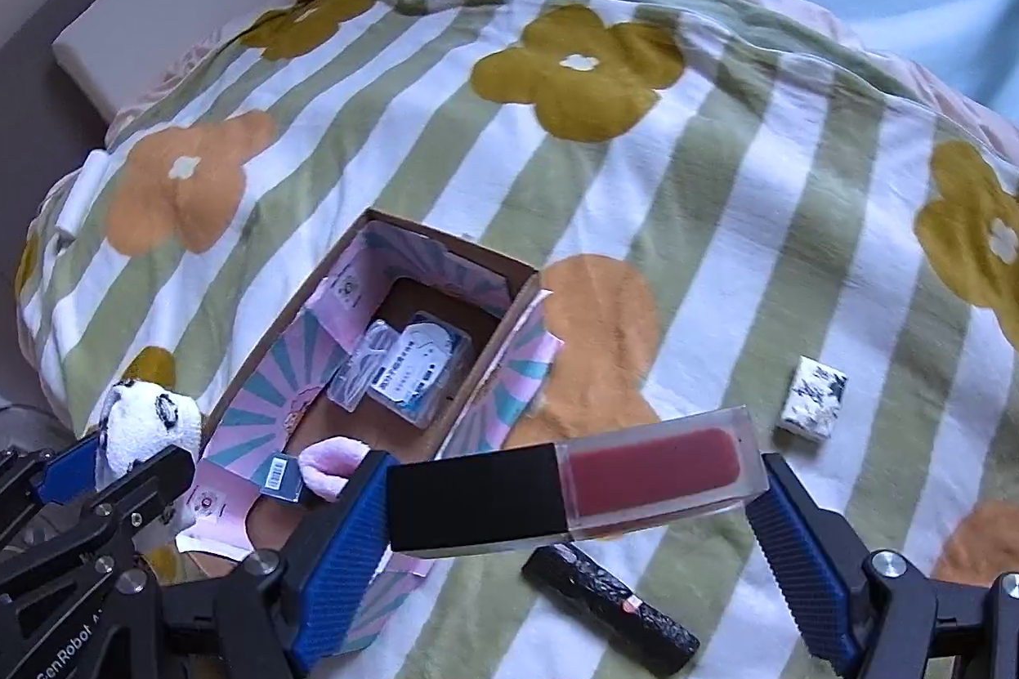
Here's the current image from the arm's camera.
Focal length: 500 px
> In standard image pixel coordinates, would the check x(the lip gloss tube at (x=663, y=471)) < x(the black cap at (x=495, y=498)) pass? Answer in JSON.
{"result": "no"}
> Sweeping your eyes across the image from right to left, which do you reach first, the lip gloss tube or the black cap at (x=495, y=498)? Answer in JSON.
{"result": "the lip gloss tube"}
